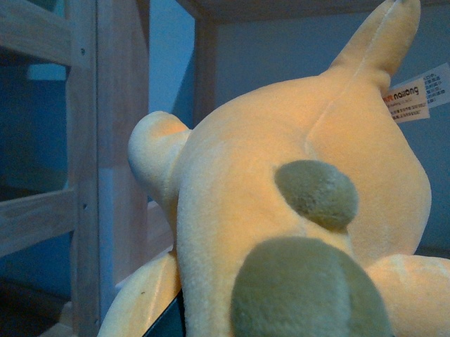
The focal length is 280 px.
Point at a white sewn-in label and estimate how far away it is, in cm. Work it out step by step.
Location: (415, 95)
Edges: (402, 86), (409, 120)
Apparent size = sqrt((409 - 402)^2 + (120 - 86)^2) = 35 px
Actual size: about 2.1 cm
Distance from the camera = focal length * actual size / apparent size = 280 * 2.1 / 35 = 16.8 cm
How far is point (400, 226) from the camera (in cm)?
11.3
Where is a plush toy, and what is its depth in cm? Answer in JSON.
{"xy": [295, 210], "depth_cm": 6.7}
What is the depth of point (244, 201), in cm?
6.8
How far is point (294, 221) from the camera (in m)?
0.064
